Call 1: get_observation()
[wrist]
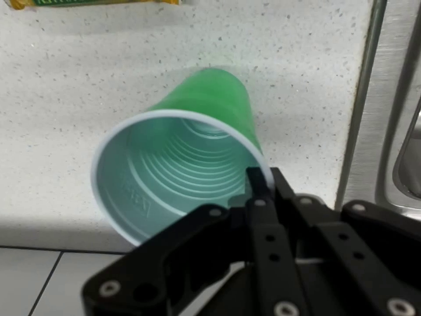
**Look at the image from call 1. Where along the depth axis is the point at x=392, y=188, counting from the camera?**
Around 32.2 cm.

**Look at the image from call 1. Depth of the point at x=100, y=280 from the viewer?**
Around 8.6 cm.

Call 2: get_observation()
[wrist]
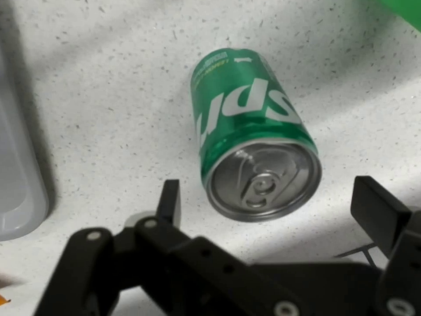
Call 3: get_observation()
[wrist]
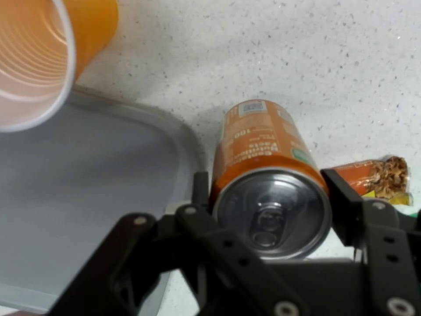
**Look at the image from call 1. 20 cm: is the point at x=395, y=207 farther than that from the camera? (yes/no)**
Yes.

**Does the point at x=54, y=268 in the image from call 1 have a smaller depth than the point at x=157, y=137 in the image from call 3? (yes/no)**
No.

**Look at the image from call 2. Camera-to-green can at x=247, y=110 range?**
Around 14.6 cm.

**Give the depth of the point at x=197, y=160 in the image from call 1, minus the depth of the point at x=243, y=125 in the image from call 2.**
9.3 cm.

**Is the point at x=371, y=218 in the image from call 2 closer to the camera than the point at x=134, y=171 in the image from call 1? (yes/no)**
Yes.

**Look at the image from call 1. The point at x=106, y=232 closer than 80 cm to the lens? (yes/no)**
Yes.

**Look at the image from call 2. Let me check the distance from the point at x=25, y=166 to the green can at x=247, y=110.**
Around 17.8 cm.

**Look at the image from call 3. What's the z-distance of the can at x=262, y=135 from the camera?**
Around 16.3 cm.

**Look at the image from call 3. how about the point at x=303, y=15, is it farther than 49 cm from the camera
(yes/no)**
No.

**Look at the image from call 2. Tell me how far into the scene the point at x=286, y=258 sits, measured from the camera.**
Around 37.4 cm.

